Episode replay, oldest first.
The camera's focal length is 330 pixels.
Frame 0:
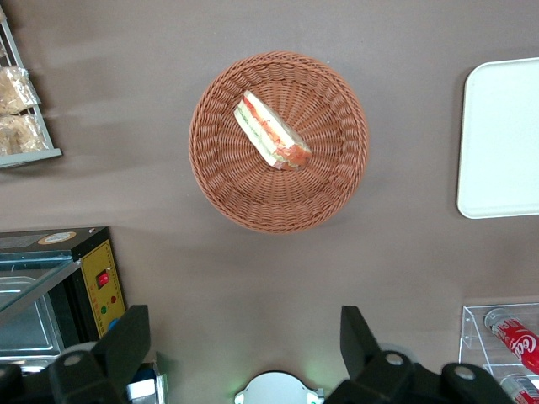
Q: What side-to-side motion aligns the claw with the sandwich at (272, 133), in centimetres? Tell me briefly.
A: 1.5 centimeters right, roughly.
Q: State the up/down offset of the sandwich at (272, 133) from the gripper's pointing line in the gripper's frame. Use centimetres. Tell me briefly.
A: About 10.5 centimeters up.
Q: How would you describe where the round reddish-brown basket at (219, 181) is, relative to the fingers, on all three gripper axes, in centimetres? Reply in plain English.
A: 7.9 centimeters left, 2.6 centimeters up and 43.1 centimeters forward in the gripper frame.
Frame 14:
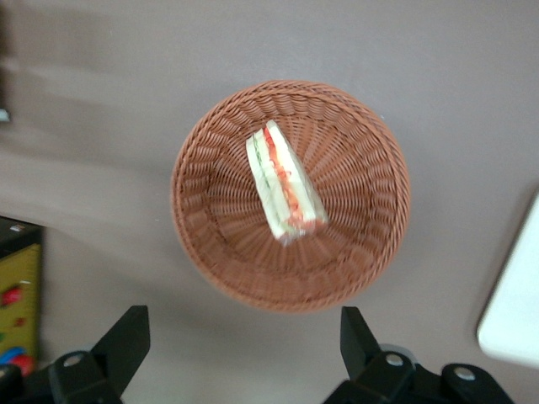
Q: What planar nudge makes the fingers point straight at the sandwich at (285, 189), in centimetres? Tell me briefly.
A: 2.7 centimeters right and 3.9 centimeters up.
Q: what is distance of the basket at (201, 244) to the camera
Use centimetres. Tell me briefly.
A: 44.1 centimeters, roughly.
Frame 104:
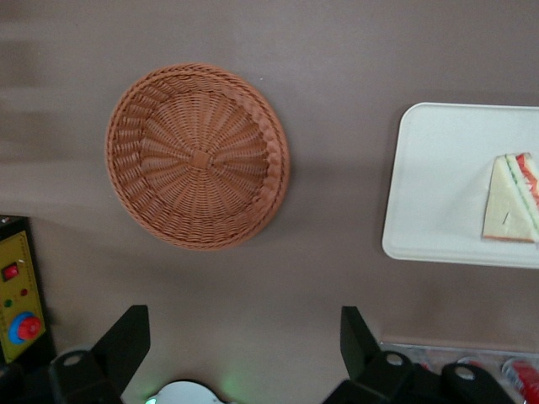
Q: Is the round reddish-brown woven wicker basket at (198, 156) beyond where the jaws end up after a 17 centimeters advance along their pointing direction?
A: yes
